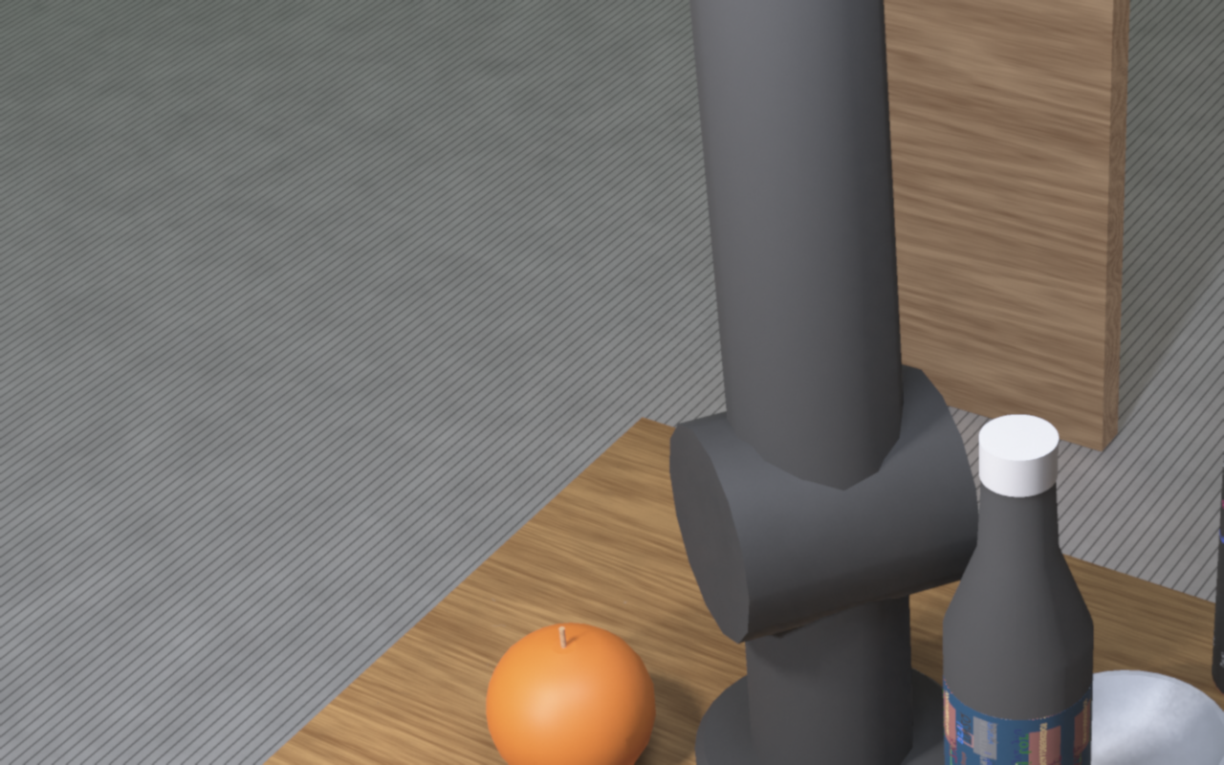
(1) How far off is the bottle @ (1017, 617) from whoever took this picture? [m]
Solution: 1.06 m
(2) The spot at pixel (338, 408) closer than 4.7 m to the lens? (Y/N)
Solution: Y
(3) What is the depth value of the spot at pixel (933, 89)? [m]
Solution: 2.42 m
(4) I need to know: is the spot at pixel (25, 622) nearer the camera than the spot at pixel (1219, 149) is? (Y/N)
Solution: Y
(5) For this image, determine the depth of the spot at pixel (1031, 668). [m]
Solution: 1.06 m
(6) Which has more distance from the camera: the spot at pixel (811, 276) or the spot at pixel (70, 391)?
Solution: The spot at pixel (70, 391)
